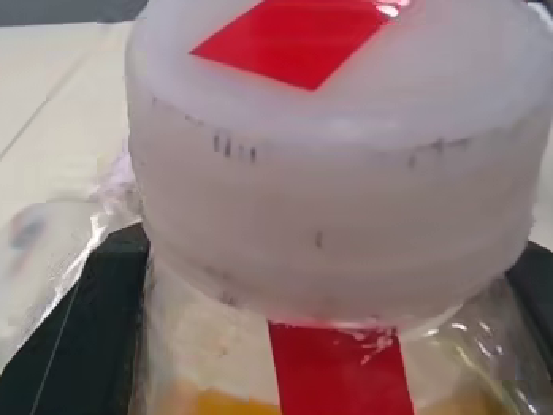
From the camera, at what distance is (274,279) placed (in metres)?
0.059

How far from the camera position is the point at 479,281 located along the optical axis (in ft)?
0.209

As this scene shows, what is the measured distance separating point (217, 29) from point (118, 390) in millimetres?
36

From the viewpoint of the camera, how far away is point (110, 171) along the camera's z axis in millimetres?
392

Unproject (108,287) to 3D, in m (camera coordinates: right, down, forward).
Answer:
(-0.019, 0.009, 0.069)

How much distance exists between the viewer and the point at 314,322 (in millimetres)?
63

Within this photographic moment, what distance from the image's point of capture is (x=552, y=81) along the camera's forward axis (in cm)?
6.0

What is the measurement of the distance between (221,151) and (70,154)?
15.31 inches

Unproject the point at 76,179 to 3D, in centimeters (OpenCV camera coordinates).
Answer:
(-12.6, -1.8, 38.9)

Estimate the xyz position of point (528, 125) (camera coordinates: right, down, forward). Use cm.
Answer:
(2.2, -0.7, 5.6)

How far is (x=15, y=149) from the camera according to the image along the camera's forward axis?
42.8cm

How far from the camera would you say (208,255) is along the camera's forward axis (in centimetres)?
6.0

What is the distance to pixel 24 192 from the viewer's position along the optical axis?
1.250 feet

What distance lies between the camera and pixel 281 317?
6.3 centimetres
